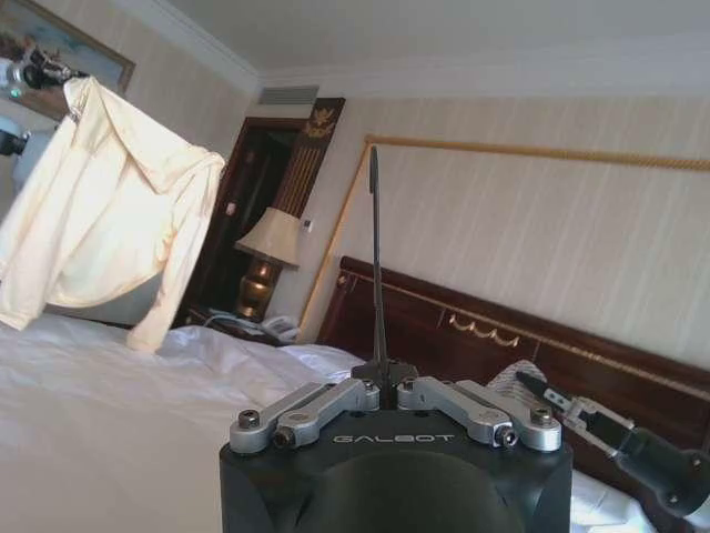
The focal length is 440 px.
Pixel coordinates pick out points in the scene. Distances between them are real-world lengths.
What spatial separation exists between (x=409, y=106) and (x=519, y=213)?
3.530 ft

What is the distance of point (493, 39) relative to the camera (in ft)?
7.567

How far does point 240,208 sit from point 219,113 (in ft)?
2.668

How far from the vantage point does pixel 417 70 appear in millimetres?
2753

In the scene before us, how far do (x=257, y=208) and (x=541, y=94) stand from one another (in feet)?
8.386

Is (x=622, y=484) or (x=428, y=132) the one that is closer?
(x=622, y=484)

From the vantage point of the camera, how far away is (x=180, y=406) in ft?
3.673

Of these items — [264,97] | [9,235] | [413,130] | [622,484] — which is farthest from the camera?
[264,97]

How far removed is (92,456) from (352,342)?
1.804 m

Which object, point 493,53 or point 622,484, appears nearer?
point 622,484

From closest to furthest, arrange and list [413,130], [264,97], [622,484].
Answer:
[622,484], [413,130], [264,97]

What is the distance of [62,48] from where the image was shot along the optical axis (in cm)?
282.3

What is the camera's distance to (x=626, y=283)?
1798 mm

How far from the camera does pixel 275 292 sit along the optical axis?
10.026 ft

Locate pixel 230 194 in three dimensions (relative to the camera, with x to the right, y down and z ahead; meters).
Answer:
(-1.114, -0.677, 3.824)

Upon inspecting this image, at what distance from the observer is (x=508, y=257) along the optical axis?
2126mm

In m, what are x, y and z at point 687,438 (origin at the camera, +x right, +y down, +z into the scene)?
(1.149, 0.578, 1.511)

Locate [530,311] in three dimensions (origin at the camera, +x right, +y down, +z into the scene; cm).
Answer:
(79.4, 18.0, 199.8)

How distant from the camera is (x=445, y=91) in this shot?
2.599 m

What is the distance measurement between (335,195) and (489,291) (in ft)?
4.198

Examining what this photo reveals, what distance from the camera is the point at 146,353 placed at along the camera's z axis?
1.449 metres

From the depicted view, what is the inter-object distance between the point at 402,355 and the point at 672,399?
3.804ft

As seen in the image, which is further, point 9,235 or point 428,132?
point 428,132
